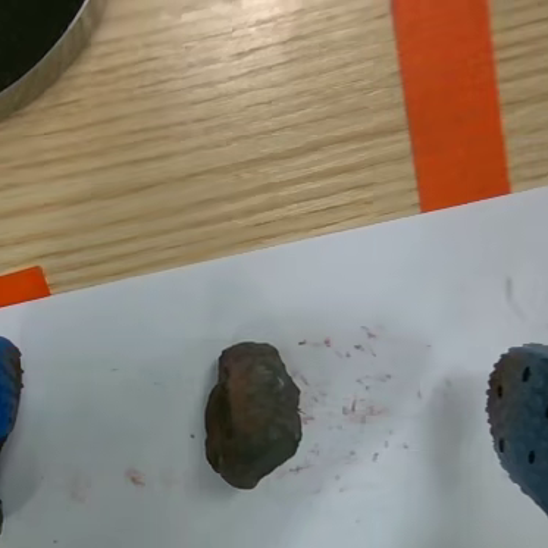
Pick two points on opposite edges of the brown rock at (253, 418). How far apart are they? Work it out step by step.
Physical size ≈ 3.0 cm
Opposite edges: (253, 343), (253, 487)
Size in the image = 487 - 343 = 144 px
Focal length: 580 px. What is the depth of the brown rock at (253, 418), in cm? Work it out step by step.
Depth = focal length × physical size / size in the image = 580 × 3.0 / 144 = 12.1 cm
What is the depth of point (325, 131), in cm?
12.2
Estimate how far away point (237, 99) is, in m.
0.120
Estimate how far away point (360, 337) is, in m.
0.130
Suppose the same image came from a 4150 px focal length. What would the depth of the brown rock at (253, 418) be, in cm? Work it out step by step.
Depth = focal length × physical size / size in the image = 4150 × 3.0 / 144 = 86.5 cm
